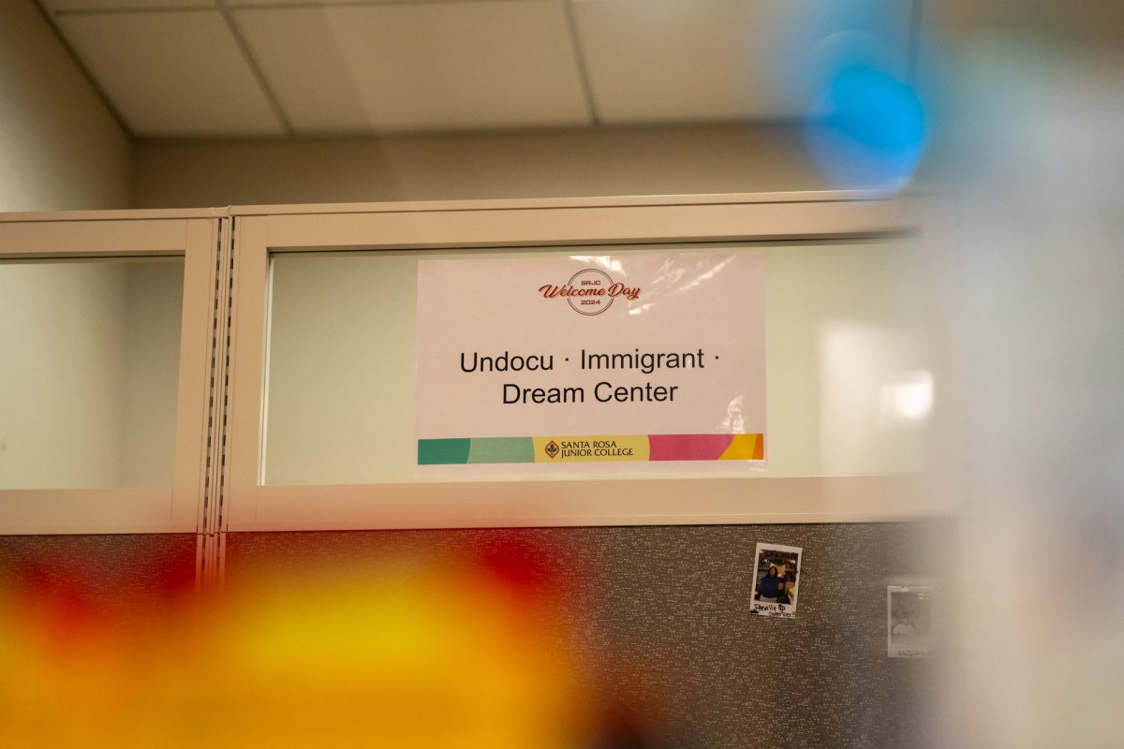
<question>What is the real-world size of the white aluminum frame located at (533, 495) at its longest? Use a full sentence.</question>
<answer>Lengthwise, the white aluminum frame located at (533, 495) comes in at around 2.8 ft.</answer>
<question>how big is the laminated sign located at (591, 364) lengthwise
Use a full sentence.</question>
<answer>Tip to tip, the laminated sign located at (591, 364) measures about 1.4 ft.</answer>
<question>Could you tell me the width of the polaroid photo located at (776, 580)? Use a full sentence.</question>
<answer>The real-world width of the polaroid photo located at (776, 580) is close to 0.2 ft.</answer>
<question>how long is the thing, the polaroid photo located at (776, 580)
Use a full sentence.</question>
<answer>From one end to the other, the polaroid photo located at (776, 580) is roughly 0.3 ft.</answer>
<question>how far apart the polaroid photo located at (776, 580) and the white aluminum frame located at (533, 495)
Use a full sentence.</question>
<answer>The direct distance between the polaroid photo located at (776, 580) and the white aluminum frame located at (533, 495) works out to 1.0 ft.</answer>
